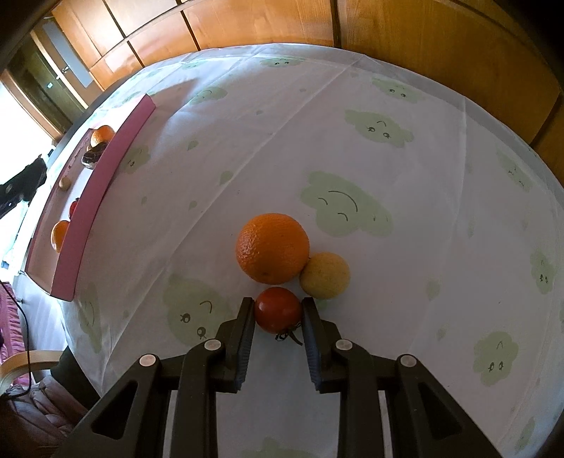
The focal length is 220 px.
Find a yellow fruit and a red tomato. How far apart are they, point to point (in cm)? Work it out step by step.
Yellow fruit: pixel (325, 276), depth ≈ 10.9 cm
Red tomato: pixel (277, 309), depth ≈ 10.6 cm
Gap in the image plane ≈ 3.0 cm
Depth gap = 10.9 - 10.6 = 0.3 cm
Distance = sqrt(gap in the image plane^2 + depth gap^2) = sqrt(3.0^2 + 0.3^2) = 3.0 cm
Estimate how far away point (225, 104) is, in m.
0.20
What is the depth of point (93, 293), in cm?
14.7
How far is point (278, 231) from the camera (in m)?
0.11
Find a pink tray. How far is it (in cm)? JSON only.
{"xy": [99, 190], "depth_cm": 18.1}
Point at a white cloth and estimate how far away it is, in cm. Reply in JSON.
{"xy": [353, 141], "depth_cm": 16.1}
